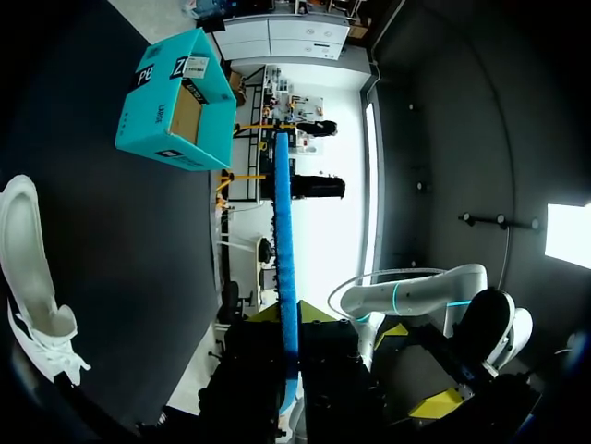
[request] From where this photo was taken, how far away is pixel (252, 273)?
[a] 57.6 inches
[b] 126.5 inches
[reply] [b]
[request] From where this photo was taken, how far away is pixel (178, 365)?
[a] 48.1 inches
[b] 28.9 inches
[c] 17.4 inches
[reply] [c]
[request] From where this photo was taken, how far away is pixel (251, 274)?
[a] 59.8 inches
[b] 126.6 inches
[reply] [b]
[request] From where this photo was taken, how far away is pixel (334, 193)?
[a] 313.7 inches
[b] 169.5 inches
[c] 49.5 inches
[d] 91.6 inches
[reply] [d]
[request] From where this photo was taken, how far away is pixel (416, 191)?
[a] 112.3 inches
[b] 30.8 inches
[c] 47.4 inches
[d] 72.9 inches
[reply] [a]
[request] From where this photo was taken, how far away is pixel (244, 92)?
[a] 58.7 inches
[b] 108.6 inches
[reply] [b]
